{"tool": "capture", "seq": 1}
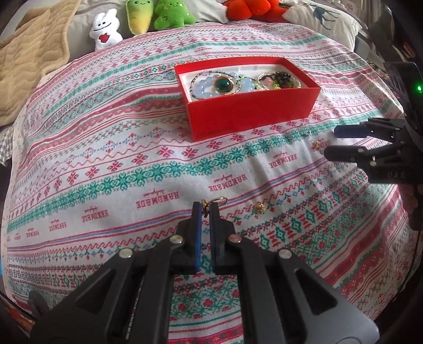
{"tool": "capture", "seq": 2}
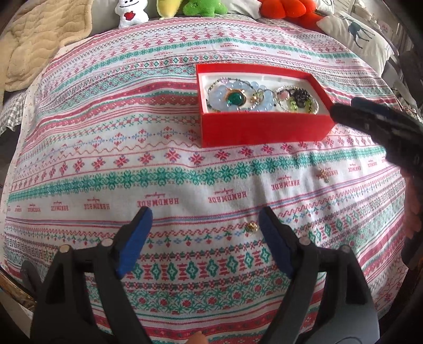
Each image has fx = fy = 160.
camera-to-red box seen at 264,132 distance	17 cm.
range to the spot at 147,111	19 cm.
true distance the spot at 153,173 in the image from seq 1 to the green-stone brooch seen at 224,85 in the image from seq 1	12 cm.
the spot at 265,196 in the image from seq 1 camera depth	15 cm.
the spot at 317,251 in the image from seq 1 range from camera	10 cm.
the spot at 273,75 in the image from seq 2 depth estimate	19 cm.
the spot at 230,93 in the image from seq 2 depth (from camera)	16 cm.
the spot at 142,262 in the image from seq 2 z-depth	12 cm.
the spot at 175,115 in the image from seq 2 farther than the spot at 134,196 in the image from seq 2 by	6 cm.
